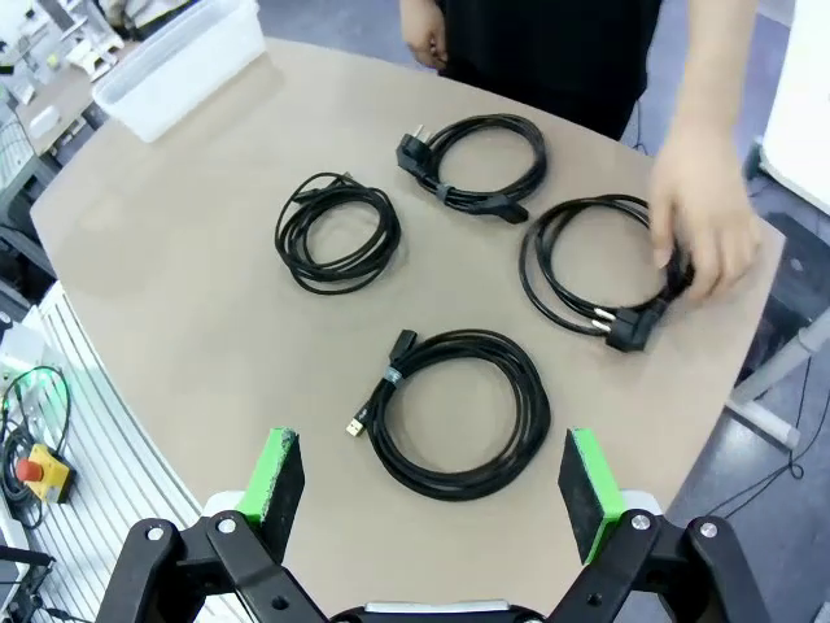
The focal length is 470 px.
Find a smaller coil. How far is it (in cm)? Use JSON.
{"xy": [291, 242], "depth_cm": 51.3}
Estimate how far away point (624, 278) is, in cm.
42.2
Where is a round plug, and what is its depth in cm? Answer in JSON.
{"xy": [415, 155], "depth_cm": 50.9}
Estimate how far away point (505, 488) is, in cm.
36.7
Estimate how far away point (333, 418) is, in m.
0.425
